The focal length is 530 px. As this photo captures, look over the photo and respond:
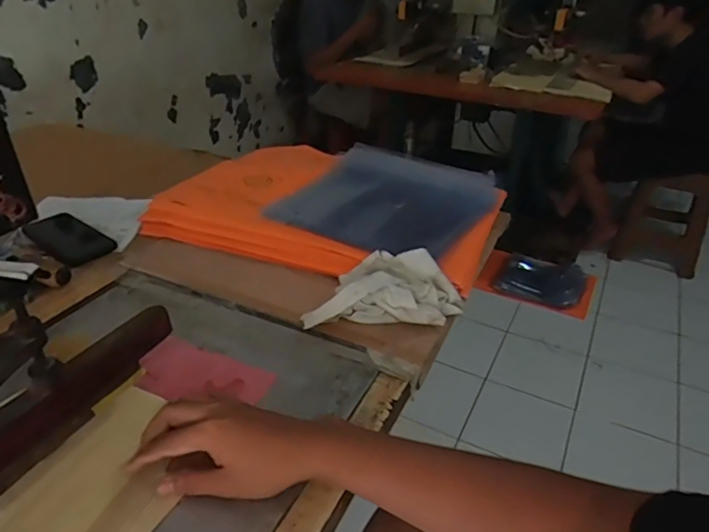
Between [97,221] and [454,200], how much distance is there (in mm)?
604

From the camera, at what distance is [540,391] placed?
1.883m

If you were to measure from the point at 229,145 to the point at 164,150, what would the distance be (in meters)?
1.609

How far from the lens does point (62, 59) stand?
5.928 ft

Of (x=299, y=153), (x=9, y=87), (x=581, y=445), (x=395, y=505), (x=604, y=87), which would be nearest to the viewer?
(x=395, y=505)

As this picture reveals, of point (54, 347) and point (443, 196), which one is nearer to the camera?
point (54, 347)

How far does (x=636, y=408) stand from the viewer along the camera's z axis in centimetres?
184.6

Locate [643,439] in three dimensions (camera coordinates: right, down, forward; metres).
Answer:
(0.968, 0.583, 1.761)

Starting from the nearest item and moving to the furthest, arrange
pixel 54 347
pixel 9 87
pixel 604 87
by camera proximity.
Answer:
pixel 54 347 → pixel 9 87 → pixel 604 87

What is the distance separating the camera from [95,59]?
1.921 m

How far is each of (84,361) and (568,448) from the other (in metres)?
1.827

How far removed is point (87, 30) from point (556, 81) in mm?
1933

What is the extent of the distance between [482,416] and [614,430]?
438 mm

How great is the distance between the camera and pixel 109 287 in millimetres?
731

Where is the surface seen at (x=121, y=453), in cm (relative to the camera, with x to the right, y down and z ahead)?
(-21.4, 17.3, 48.3)

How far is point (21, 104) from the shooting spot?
1.738 meters

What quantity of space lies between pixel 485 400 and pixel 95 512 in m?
1.663

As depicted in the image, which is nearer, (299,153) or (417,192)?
(417,192)

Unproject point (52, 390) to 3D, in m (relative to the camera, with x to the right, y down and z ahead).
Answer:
(-0.247, 0.102, 0.430)

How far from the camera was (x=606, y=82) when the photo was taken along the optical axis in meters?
2.436

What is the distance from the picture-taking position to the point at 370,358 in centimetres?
60.8

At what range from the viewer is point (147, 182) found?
3.919 feet

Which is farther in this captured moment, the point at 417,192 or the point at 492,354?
the point at 492,354
